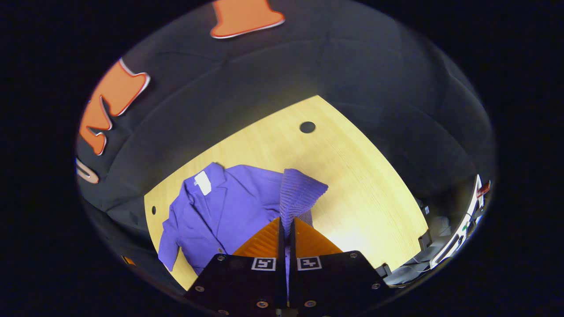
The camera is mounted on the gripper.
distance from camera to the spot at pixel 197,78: 22.2 centimeters
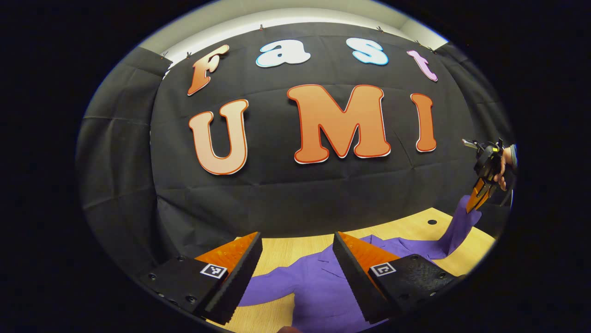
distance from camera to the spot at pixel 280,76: 47.5 centimeters
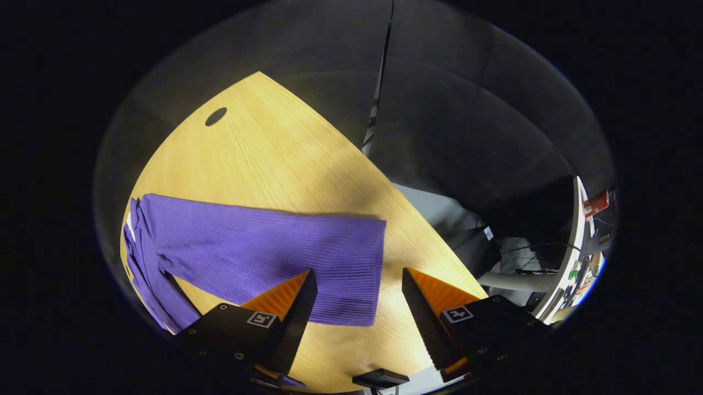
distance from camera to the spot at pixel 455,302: 7.7 centimeters
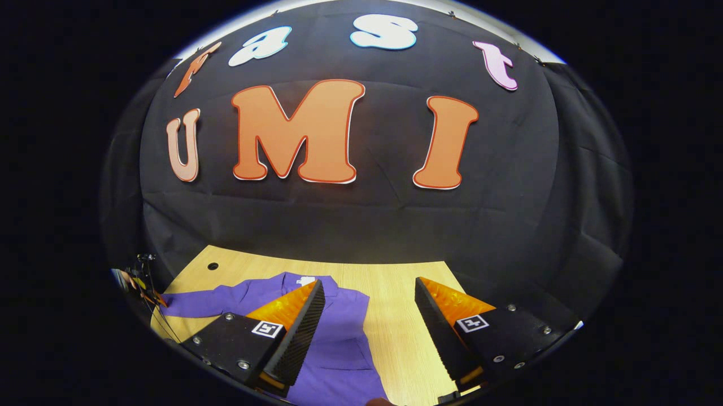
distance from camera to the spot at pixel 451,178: 47.5 centimeters
